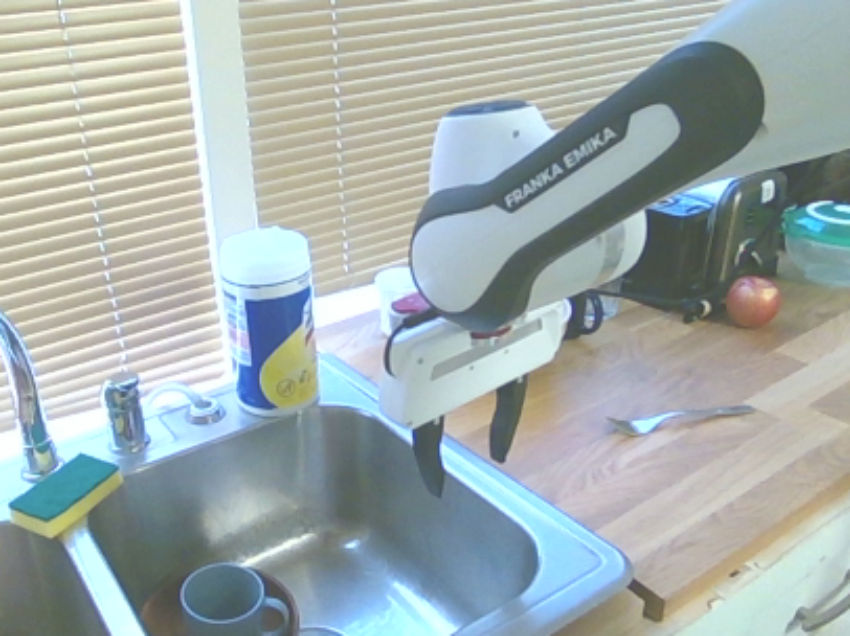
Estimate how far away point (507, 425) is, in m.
0.789
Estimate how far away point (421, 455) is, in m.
0.754
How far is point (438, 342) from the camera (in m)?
0.683
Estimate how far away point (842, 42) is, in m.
0.382
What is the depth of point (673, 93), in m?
0.419
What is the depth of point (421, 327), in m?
0.687
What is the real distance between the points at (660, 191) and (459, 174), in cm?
21.5
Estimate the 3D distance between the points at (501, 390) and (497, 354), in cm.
6.6
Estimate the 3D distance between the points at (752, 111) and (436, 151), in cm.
27.8
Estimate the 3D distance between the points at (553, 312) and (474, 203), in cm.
26.5
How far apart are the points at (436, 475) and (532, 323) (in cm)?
16.4
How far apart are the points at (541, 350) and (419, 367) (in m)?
0.152
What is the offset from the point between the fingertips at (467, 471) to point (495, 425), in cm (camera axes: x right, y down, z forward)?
2.9, -4.2, 1.1
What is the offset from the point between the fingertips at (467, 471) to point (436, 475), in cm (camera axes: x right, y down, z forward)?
-3.7, -0.6, -4.4
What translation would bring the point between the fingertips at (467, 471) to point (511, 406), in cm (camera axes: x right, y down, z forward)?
3.9, -6.4, -1.2
